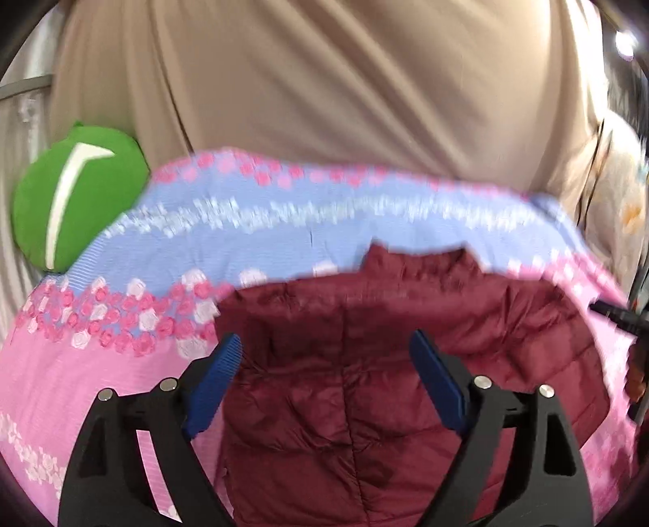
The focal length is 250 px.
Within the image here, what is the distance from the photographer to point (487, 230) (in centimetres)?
46.5

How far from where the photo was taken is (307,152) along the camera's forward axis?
0.502 m

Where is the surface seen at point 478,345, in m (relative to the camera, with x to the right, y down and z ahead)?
(0.184, 0.097, 0.239)

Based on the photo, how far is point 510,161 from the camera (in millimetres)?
515

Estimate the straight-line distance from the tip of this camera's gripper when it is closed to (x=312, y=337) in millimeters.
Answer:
102

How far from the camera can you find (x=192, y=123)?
0.425 metres

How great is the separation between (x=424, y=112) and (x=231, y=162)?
0.427 m

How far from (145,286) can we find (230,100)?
39.4cm

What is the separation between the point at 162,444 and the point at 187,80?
0.580 metres

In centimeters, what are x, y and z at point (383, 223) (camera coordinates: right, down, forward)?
(11.1, -7.2, 43.4)

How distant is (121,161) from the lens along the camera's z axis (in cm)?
36.6

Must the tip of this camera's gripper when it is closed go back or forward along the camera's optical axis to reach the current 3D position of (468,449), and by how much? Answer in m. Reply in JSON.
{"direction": "back", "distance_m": 0.090}

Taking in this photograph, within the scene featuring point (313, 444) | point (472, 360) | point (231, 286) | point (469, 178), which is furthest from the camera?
point (469, 178)

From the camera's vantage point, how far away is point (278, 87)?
15.69 inches

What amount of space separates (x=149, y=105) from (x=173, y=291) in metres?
0.423

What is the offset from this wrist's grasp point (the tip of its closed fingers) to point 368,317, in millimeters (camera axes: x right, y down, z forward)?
(45, 17, 98)

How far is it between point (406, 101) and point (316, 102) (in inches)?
7.27

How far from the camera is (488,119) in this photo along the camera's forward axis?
42.6 cm

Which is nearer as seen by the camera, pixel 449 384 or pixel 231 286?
pixel 449 384

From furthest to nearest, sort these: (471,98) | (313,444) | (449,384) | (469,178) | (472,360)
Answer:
(469,178) → (471,98) → (472,360) → (313,444) → (449,384)

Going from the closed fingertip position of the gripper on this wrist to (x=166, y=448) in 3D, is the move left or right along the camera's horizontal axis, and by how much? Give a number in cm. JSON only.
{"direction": "left", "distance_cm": 3.9}

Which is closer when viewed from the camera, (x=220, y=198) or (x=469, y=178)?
(x=220, y=198)

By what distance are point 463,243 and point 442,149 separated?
24.2 centimetres

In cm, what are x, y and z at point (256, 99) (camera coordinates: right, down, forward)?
(-13.3, -33.3, 41.4)

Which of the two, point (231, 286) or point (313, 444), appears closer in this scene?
point (313, 444)

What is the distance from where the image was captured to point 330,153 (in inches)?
19.96

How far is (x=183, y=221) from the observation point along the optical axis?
38.9 cm
